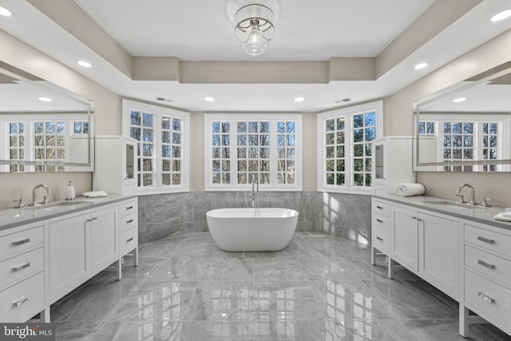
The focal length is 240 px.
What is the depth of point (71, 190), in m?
2.659
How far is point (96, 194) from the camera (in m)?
2.848
